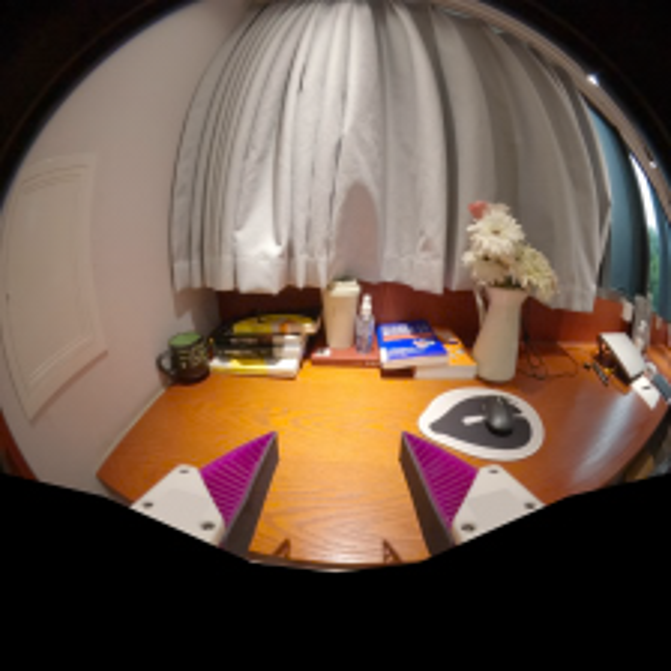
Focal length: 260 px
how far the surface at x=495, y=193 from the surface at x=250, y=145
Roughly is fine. ~585 mm
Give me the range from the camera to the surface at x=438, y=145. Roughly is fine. ~414 mm
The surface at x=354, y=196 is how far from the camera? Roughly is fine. ~489 mm
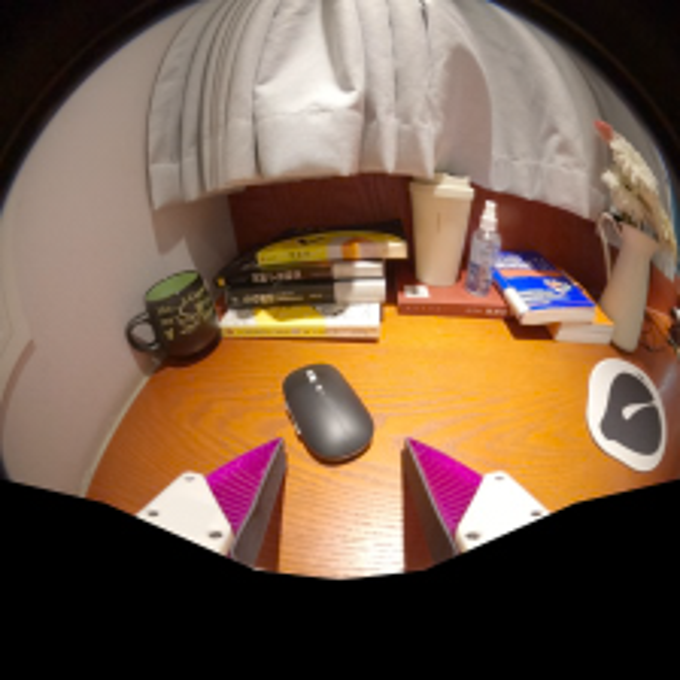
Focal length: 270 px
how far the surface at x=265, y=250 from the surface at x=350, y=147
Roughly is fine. ~207 mm
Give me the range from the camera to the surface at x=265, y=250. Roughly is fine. ~357 mm
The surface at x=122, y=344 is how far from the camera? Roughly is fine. ~247 mm
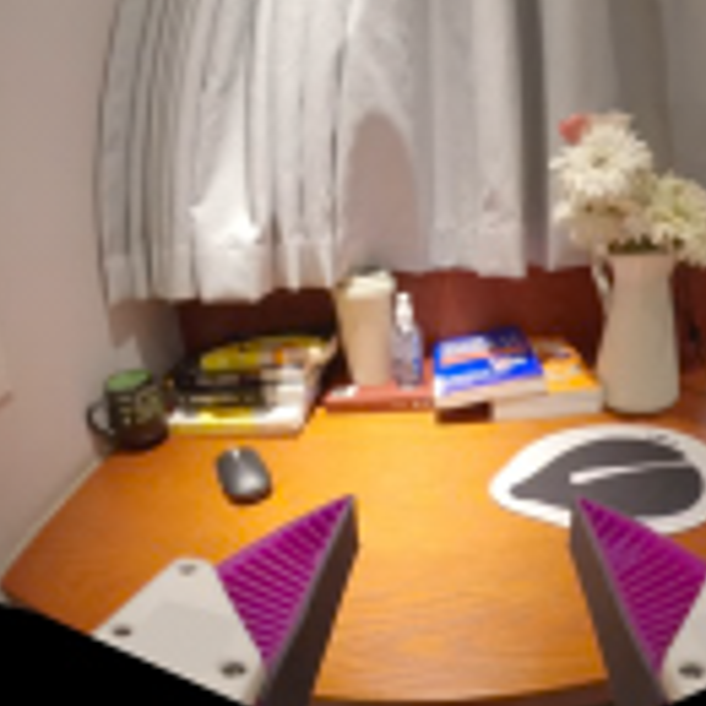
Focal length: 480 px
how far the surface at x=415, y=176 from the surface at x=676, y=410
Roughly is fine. ~491 mm
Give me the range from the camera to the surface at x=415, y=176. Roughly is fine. ~636 mm
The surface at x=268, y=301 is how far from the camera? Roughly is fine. ~833 mm
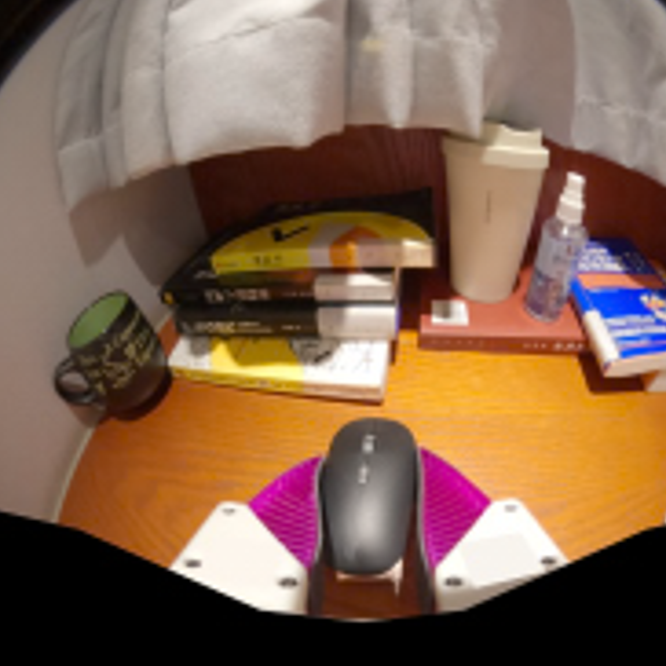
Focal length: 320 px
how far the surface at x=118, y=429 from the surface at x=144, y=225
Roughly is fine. ~240 mm
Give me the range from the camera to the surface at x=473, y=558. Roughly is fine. ~65 mm
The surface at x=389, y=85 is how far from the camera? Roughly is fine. ~132 mm
